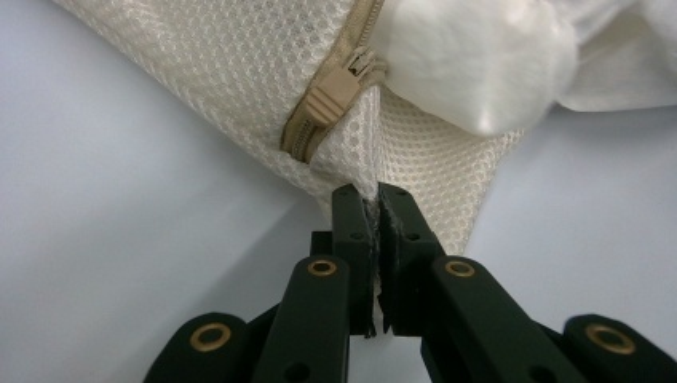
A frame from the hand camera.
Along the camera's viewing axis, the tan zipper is 9.0 cm out.
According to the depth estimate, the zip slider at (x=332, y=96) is 8.7 cm from the camera.
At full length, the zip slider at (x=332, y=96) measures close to 2.4 cm.
